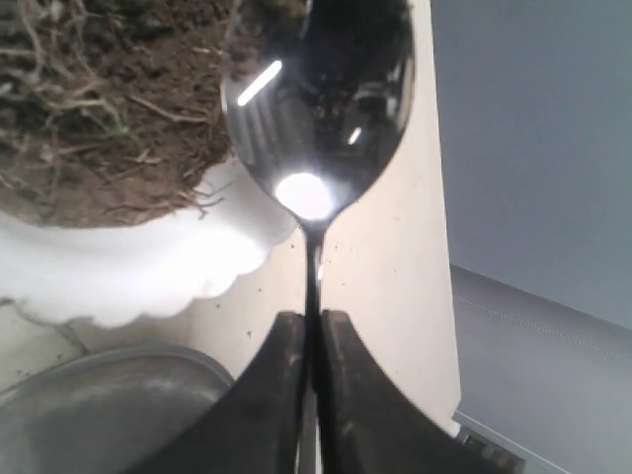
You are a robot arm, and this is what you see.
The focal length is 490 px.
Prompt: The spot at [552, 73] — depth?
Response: 64.5 centimeters.

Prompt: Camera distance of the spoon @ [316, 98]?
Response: 10.7 centimeters.

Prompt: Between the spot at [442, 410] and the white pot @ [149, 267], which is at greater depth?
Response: The spot at [442, 410].

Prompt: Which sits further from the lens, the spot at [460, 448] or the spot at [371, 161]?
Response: The spot at [371, 161].

